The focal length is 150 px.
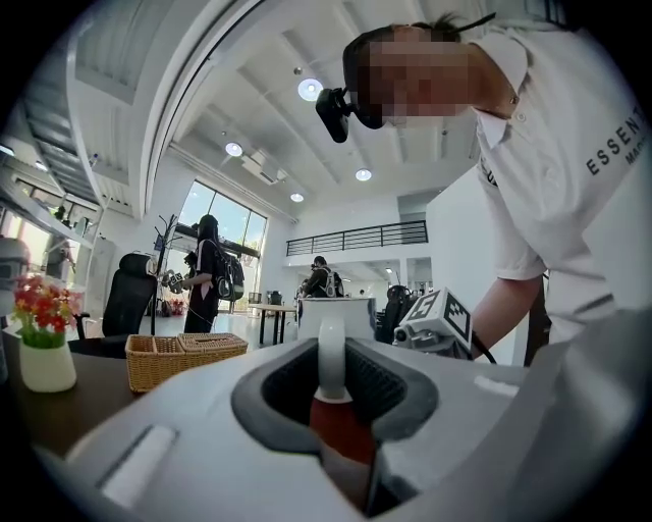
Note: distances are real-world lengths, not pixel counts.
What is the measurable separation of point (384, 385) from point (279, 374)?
51 mm

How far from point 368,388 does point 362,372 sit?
1.0 centimetres

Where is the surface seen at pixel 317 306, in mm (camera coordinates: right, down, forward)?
(-8, 34, 113)

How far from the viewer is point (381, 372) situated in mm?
63

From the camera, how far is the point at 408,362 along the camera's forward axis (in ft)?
0.201

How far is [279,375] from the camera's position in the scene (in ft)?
0.203

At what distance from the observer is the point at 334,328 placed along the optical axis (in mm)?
101

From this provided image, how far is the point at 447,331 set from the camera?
0.132 metres

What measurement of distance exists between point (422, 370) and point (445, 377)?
0.011 m

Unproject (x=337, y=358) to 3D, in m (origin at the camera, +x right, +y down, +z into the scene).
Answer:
(0.007, 0.063, 0.090)

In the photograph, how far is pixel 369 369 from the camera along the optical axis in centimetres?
7.1

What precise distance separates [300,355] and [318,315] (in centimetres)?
3.8

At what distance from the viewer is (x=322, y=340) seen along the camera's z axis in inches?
3.77

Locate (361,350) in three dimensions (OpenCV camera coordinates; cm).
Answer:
(2.0, 5.4, 8.4)

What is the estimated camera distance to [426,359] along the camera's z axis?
5.9cm

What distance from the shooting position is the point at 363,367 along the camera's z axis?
0.252 feet
